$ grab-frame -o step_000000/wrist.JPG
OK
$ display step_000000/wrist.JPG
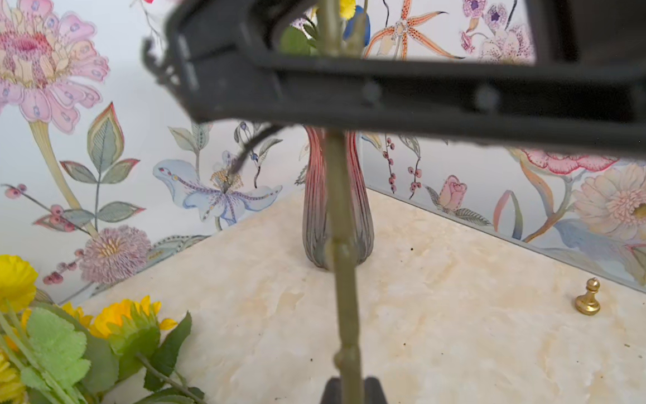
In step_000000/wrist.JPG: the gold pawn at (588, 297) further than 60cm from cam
No
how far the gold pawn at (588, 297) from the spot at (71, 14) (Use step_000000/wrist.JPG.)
67.4cm
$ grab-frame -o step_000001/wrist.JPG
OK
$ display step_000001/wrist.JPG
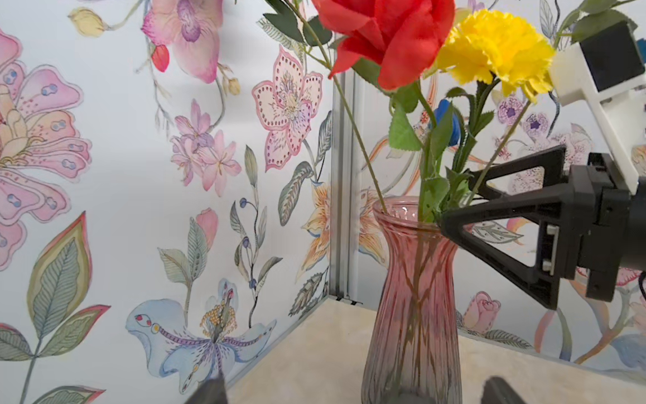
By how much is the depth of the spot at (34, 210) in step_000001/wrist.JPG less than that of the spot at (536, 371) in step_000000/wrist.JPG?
8.7cm
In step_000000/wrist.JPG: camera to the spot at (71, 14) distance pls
45.4cm
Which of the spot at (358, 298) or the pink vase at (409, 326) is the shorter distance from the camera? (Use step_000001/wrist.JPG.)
The pink vase at (409, 326)
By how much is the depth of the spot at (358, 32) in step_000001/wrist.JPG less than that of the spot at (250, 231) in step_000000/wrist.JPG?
43.1cm
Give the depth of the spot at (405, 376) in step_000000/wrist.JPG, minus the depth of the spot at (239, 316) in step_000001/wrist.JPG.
-10.8cm
